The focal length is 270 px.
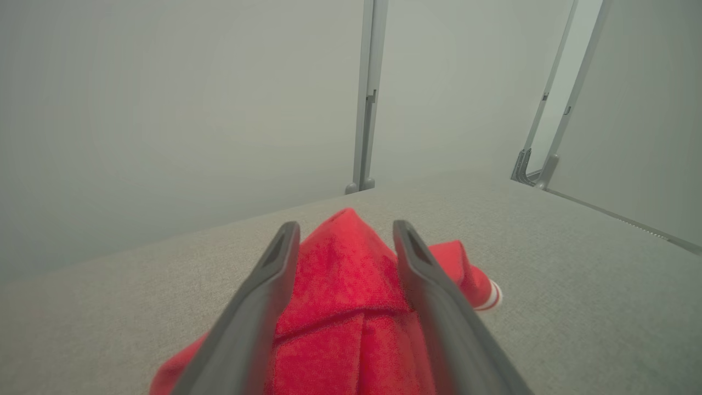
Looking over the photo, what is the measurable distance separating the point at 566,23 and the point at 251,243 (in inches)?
59.60

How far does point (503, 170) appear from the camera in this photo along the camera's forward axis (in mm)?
1318

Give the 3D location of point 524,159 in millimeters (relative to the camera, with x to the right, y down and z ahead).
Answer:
(893, -158, 1342)

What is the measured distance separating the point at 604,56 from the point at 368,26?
106.0 cm

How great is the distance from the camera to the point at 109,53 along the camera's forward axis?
378 mm

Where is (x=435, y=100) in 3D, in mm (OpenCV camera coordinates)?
(279, -287, 857)

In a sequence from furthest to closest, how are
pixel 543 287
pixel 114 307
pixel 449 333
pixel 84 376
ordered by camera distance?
pixel 543 287
pixel 114 307
pixel 84 376
pixel 449 333

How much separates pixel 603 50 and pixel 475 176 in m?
0.988

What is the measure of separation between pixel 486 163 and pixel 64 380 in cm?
133.8

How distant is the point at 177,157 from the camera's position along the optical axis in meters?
0.502

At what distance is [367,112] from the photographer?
0.723 metres

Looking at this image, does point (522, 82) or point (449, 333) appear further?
point (522, 82)

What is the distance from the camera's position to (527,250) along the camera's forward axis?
0.349 m

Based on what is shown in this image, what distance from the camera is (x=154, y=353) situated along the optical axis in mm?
191

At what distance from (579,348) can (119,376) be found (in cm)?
35.9

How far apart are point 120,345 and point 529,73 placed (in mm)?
1419

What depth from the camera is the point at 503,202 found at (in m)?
0.483

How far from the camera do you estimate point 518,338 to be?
224 mm

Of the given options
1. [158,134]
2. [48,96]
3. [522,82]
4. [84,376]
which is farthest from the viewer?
[522,82]

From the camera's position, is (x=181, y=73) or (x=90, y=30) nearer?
(x=90, y=30)

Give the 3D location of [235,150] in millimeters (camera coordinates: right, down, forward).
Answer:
(-232, -83, 559)

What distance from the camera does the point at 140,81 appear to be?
0.417 meters

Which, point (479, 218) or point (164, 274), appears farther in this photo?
point (479, 218)
